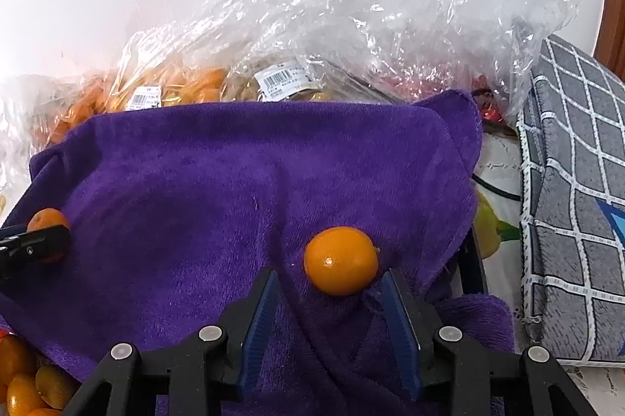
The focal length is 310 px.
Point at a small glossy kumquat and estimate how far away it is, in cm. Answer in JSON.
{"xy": [342, 261], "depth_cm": 13.2}
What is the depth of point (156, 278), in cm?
15.1
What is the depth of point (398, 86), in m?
0.239
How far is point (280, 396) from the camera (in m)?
0.109
